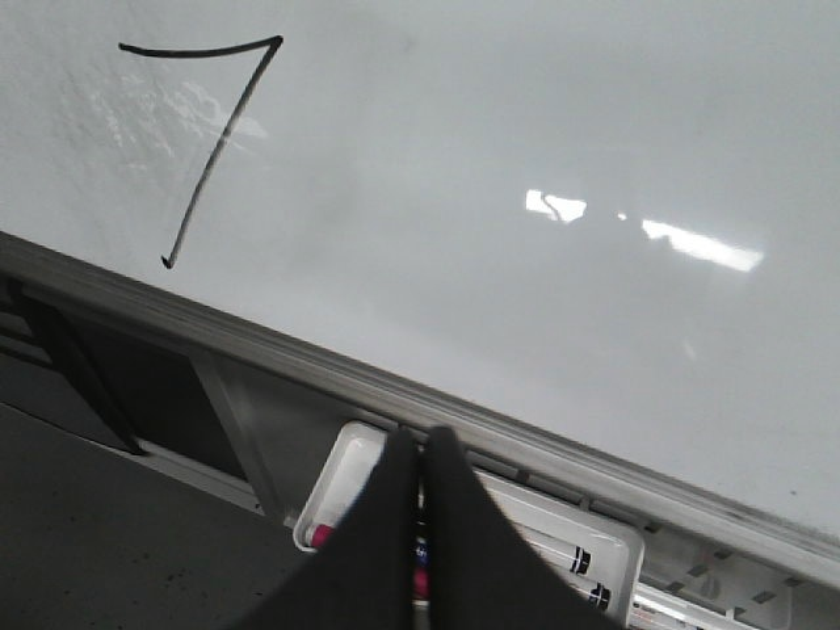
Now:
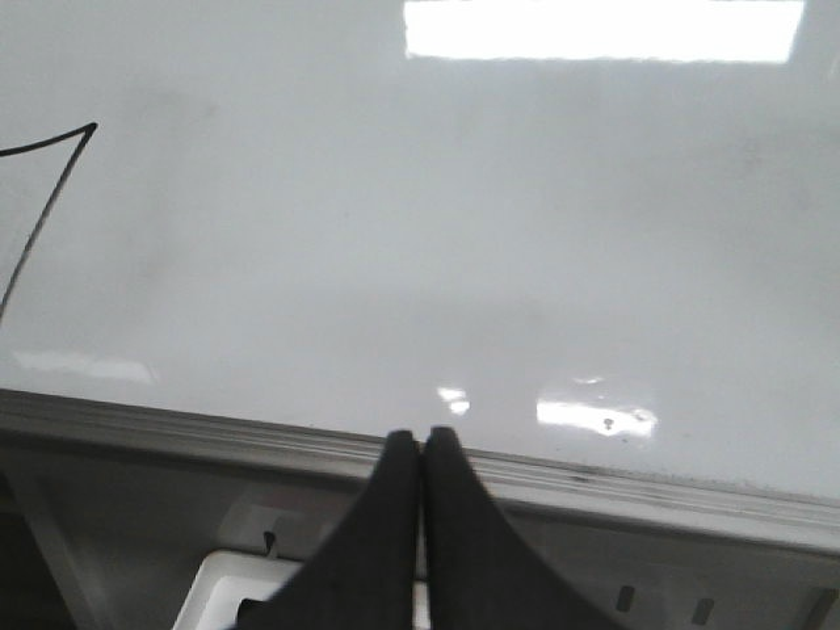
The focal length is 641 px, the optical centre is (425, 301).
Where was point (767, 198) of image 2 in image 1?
out of view
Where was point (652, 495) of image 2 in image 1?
[805, 548]
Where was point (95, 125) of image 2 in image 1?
[280, 39]
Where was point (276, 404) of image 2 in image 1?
[442, 374]
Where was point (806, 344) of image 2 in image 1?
out of view
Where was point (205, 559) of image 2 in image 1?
[345, 425]
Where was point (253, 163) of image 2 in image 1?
[452, 117]
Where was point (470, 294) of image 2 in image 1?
[668, 314]
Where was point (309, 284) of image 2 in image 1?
[493, 264]
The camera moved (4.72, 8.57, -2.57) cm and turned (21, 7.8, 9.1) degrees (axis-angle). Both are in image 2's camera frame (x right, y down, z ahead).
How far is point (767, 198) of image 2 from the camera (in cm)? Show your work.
Same point in image 1: out of view, so can't triangulate
Estimated depth ~ 25.6 cm
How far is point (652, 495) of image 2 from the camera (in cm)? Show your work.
Same point in image 1: (805, 548)
Lens distortion: small
Without the rotation = (805, 548) rotated by (-21, -7.8, -9.1) degrees = (819, 767)
Shift in y = 767 - 495 = 272 px
Pixels from centre = 767 - 301 = 466 px
Depth = (focal length * move down - pixels from centre * move ahead) / shift = (641 * 8.57 - 466 * (-2.57)) / 272 = (5493.37 - (-1197.62)) / 272 = 6690.99 / 272 = 24.6 cm
